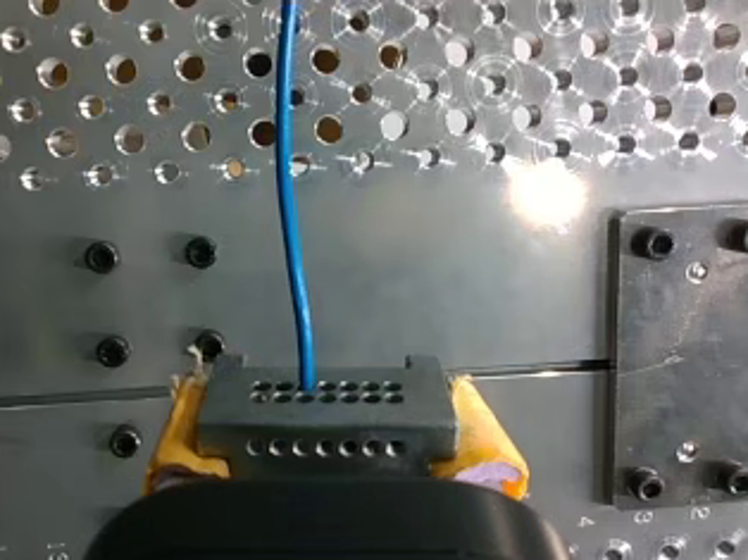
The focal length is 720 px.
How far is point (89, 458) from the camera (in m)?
0.236
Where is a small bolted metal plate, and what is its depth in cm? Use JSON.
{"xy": [692, 358], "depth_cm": 23.1}
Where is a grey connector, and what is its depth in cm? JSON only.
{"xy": [332, 413], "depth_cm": 11.3}
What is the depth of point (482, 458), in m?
0.111
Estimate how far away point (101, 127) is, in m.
0.215
